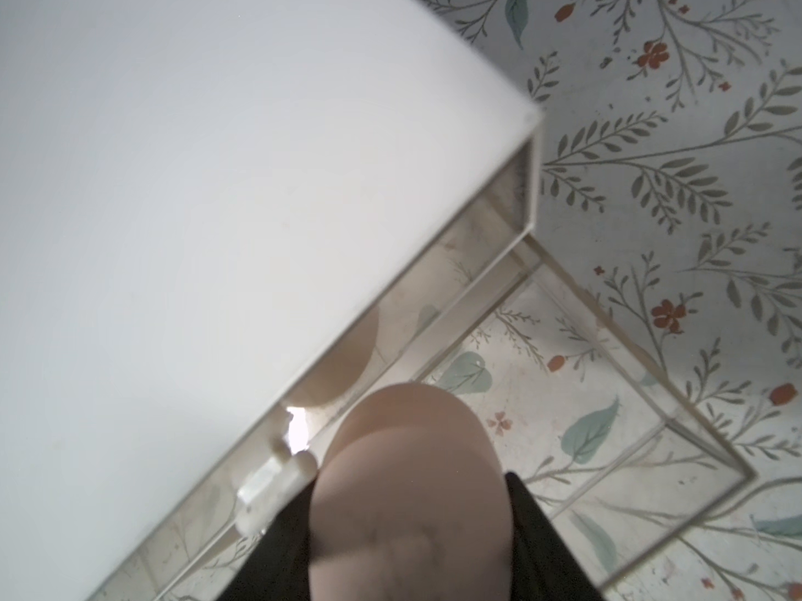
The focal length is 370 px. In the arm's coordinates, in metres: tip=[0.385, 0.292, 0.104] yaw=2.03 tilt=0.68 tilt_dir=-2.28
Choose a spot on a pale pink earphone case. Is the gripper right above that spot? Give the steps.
Pale pink earphone case: at (410, 488)
Spot straight below the gripper: (417, 492)
Error right in the picture ~ 0.007 m
Error up in the picture ~ 0.009 m
Picture right, in the arm's axes = (cos(yaw), sin(yaw)) = (cos(2.03), sin(2.03)) = (-0.443, 0.896)
Picture up, in the arm's axes = (-sin(yaw), cos(yaw)) = (-0.896, -0.443)
Move = error right * picture right + error up * picture up = 0.007 * (-0.443, 0.896) + 0.009 * (-0.896, -0.443) = (-0.011, 0.002) m
Target = tip + move = (0.385, 0.292) + (-0.011, 0.002) = (0.374, 0.294) m
Distance to move = sqrt((-0.011)**2 + 0.002**2) = 0.011 m
Lined up (within 0.02 m)? 0.011 < 0.02, so yes
